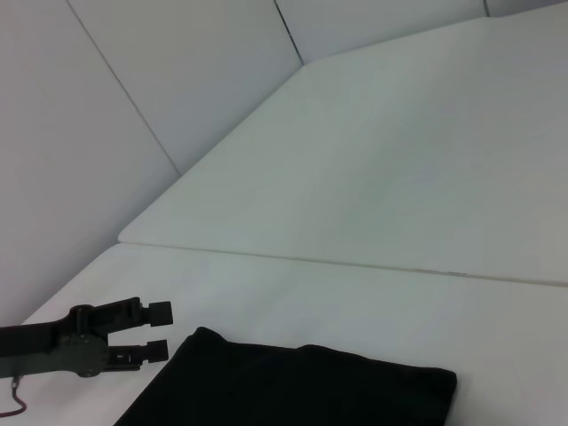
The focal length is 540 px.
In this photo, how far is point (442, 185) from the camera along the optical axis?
55.1 centimetres

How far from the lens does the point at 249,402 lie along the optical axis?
415mm

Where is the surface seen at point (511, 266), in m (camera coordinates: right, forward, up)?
(0.172, 0.419, -0.040)

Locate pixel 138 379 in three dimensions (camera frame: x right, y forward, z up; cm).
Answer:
(-14.7, 52.6, -16.0)

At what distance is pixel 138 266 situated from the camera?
2.449ft

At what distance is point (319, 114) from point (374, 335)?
532 millimetres

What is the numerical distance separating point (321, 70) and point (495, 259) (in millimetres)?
731

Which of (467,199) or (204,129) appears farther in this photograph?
(204,129)

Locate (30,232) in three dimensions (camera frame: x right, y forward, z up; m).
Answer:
(-0.388, 0.815, -0.028)

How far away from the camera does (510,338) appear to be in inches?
14.45

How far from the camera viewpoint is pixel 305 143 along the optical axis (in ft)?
2.668

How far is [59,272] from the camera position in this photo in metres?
0.852

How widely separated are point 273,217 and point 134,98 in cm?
39.9

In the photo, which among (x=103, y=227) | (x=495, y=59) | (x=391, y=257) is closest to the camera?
(x=391, y=257)

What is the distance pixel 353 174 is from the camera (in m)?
0.661

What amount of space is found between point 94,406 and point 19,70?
510 mm

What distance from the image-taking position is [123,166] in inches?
35.88

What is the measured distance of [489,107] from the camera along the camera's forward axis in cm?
64.1

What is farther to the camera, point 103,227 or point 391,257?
point 103,227

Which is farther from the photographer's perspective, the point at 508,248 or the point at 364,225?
the point at 364,225

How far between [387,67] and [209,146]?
35.9 cm

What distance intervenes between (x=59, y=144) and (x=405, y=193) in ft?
1.799

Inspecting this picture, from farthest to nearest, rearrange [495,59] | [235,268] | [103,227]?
[103,227]
[495,59]
[235,268]
